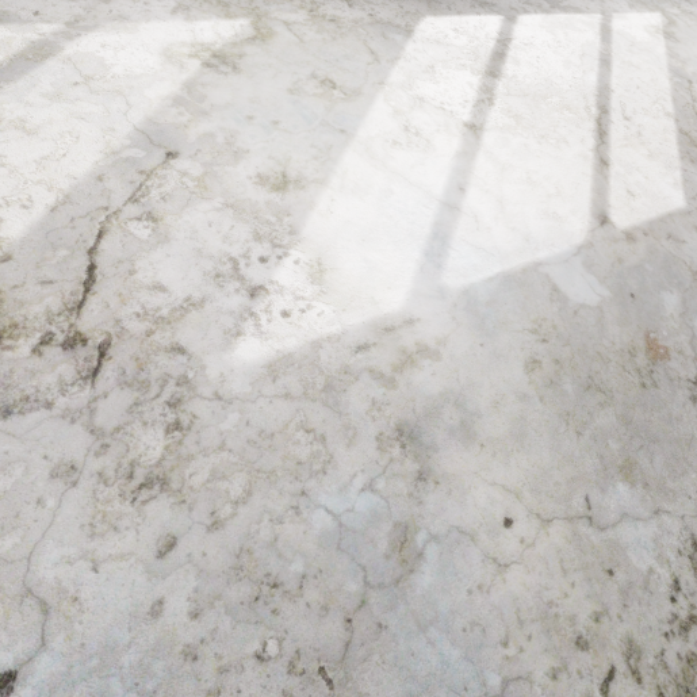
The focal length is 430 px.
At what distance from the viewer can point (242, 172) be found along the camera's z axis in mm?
2091

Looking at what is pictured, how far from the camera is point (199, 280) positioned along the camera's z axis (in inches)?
71.1

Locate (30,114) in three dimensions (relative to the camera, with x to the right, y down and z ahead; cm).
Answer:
(-144, -107, 199)

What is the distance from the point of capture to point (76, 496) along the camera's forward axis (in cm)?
143

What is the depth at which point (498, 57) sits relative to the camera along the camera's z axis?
306 centimetres

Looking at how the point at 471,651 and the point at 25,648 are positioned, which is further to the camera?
the point at 471,651

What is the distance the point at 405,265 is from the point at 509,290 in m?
0.55

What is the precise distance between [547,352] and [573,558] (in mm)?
853

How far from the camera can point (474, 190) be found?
2.37 metres

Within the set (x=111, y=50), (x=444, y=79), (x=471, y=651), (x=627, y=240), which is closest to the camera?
(x=471, y=651)

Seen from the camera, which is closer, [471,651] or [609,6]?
[471,651]

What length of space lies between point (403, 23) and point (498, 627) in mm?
3640

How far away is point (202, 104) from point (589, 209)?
7.55 ft

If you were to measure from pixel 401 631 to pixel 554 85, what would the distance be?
11.8 feet

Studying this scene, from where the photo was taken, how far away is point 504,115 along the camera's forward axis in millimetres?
2748

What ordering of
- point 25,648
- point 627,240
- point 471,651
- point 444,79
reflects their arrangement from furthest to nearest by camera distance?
point 444,79
point 627,240
point 471,651
point 25,648

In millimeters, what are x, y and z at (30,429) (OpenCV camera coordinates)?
(-1006, 249, 1476)

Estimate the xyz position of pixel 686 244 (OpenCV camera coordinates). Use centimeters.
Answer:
(215, -66, 256)

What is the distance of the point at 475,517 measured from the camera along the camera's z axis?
1.62 meters

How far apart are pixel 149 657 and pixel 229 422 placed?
667 mm

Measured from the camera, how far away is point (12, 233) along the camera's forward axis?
1.74 m

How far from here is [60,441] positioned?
1.48m

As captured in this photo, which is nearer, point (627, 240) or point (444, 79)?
point (627, 240)
